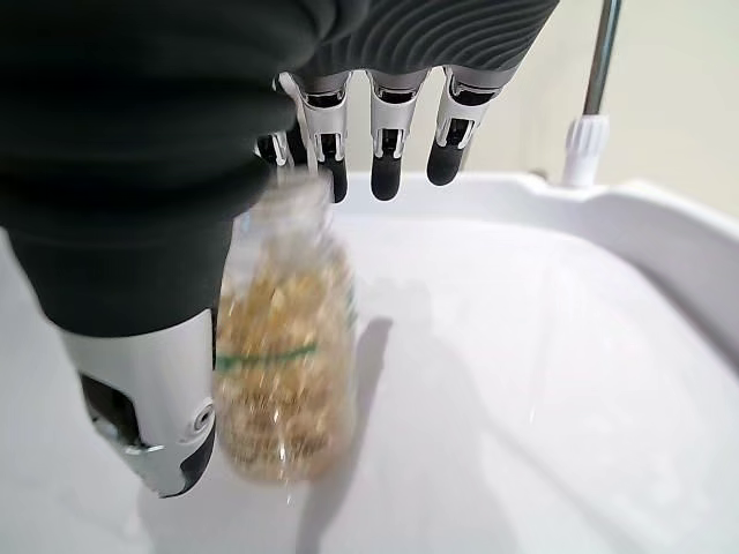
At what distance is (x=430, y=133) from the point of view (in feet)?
1.845

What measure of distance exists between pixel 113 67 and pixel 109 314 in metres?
0.033

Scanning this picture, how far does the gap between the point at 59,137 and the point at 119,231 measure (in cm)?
1.2

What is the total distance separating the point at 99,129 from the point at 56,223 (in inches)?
0.54

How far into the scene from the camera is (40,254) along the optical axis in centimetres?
4.7

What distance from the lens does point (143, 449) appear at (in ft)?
0.216

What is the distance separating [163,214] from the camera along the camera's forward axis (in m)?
0.048

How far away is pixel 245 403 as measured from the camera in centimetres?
11.7

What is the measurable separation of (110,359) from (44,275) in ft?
0.051

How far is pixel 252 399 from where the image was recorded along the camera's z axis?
0.117 m

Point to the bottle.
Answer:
(283, 358)

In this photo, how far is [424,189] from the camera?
416 mm

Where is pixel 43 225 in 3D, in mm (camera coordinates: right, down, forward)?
(-40, -7, 44)

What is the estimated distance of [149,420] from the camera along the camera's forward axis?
0.063 metres

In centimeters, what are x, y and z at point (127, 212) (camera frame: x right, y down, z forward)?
(-3.0, -0.9, 4.6)
